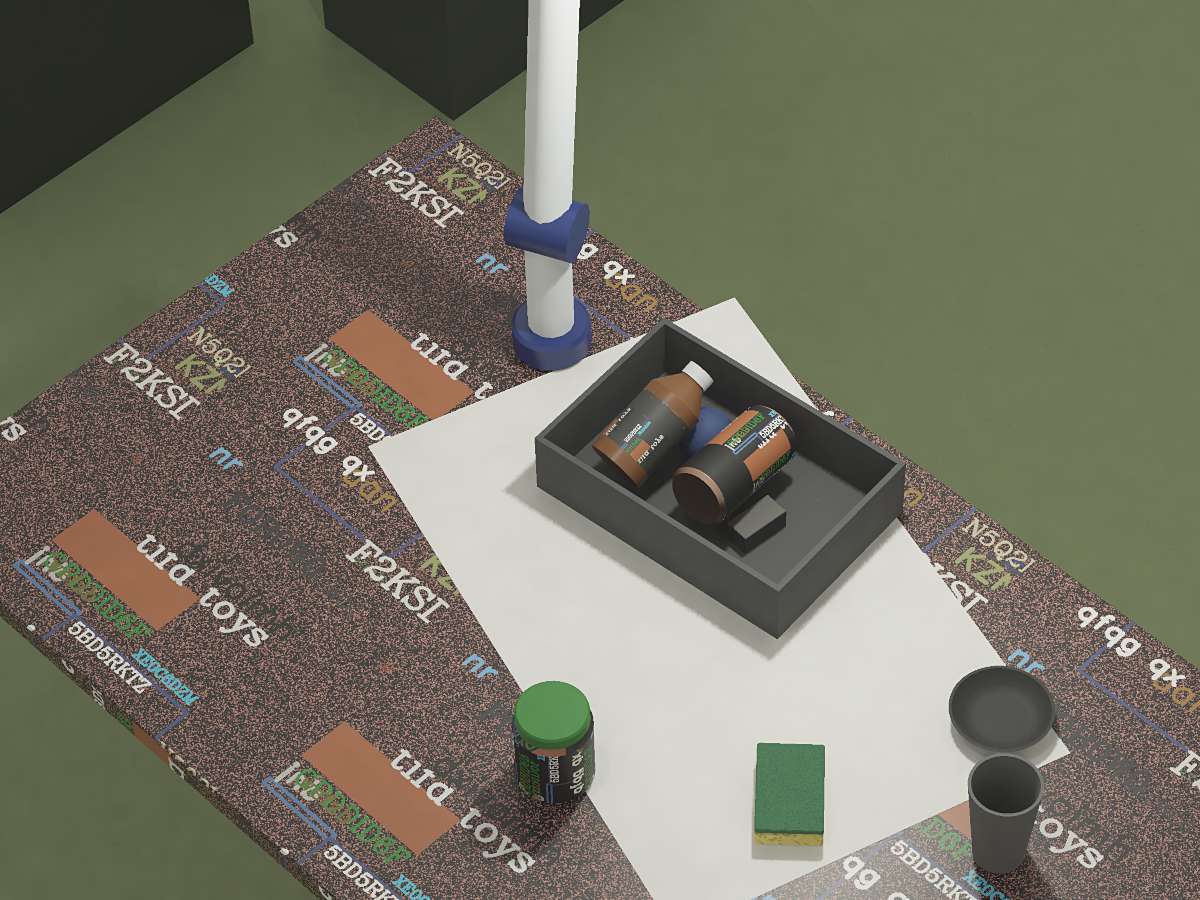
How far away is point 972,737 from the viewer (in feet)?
11.404

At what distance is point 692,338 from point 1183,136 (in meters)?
1.622

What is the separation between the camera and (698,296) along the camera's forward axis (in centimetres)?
496.3

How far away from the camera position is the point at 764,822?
3402 mm

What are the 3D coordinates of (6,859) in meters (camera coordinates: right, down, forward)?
(-0.701, 0.484, 4.416)

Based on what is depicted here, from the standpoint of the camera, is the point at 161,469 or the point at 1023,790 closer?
the point at 1023,790

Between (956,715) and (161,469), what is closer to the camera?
(956,715)

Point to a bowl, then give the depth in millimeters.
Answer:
(1001,708), 3503 millimeters

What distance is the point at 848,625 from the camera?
3573 millimetres

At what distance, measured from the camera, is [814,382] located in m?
4.864

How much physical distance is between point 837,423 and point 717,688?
298 millimetres

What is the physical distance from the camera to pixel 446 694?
11.586 feet

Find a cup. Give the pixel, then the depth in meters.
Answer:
(1003, 810), 3.396 meters

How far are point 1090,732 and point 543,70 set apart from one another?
0.804m

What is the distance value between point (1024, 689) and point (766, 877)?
31.9 cm

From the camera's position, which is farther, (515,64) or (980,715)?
(515,64)

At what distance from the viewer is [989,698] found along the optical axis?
351.1 cm

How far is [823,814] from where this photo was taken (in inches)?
134.11

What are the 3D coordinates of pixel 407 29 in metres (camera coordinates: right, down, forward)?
(-0.264, -0.576, 5.121)
